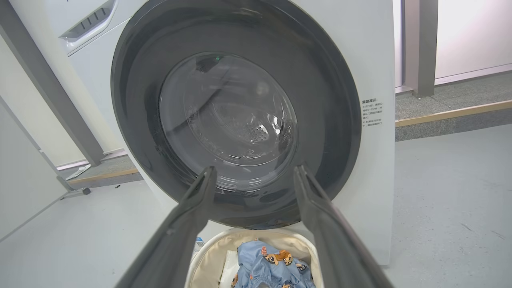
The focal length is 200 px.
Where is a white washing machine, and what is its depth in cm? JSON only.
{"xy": [244, 84], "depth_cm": 38.6}
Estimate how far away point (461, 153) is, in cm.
80.3
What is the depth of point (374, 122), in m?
0.337
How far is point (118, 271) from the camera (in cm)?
79.9
